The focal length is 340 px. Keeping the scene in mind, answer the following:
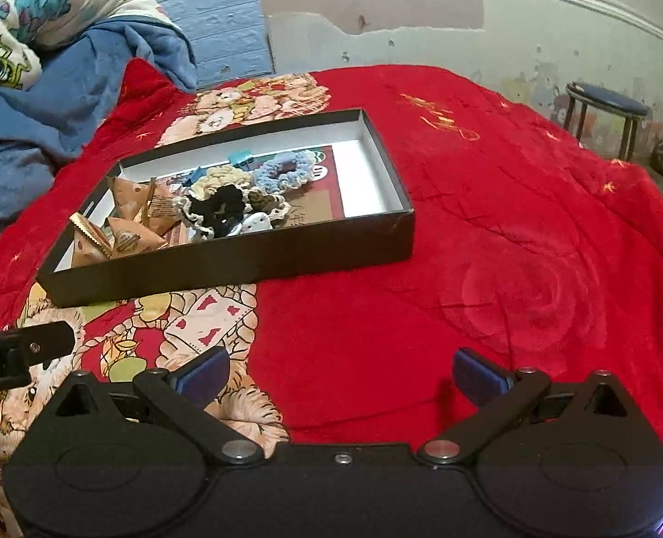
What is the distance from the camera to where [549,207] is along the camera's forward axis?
258 millimetres

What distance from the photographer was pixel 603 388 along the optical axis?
67 millimetres

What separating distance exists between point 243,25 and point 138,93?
1.391ft

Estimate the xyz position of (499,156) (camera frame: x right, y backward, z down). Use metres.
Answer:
(0.182, -0.331, -0.123)

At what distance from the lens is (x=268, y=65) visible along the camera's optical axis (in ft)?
2.930

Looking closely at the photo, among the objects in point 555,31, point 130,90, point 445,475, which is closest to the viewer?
point 445,475

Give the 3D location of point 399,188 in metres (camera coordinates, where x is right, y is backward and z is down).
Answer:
(0.048, -0.239, -0.058)

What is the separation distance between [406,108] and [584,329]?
384mm

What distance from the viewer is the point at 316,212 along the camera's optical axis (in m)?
0.280

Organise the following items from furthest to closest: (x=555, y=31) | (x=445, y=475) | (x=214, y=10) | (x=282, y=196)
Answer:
1. (x=555, y=31)
2. (x=214, y=10)
3. (x=282, y=196)
4. (x=445, y=475)

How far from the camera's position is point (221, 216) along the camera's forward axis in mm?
247

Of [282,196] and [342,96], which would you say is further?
[342,96]

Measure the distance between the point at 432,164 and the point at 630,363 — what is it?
0.822ft

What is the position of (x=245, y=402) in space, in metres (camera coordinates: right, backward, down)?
(-0.046, -0.171, 0.071)

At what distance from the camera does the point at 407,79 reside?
1.885ft

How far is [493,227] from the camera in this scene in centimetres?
24.4

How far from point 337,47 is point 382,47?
14.0 cm

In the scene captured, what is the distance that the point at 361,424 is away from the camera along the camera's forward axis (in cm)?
15.6

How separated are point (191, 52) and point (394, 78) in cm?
52.7

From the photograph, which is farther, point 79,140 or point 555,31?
point 555,31

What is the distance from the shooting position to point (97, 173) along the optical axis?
44.7 centimetres

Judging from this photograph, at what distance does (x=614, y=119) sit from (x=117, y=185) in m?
1.866

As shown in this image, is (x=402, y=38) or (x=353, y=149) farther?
(x=402, y=38)
